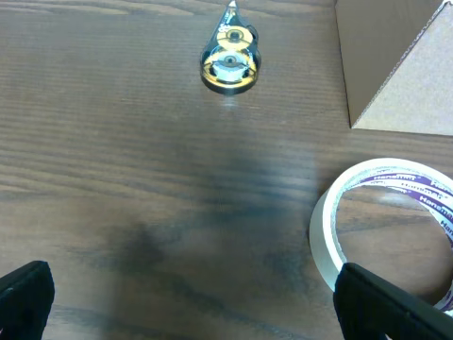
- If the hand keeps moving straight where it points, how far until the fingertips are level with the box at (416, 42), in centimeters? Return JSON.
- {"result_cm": 9.2}
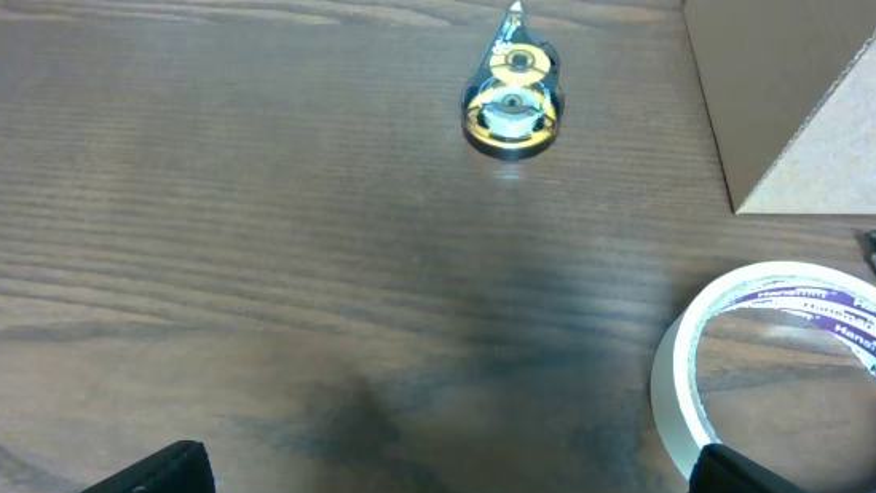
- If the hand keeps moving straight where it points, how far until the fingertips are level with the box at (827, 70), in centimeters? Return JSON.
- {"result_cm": 10.1}
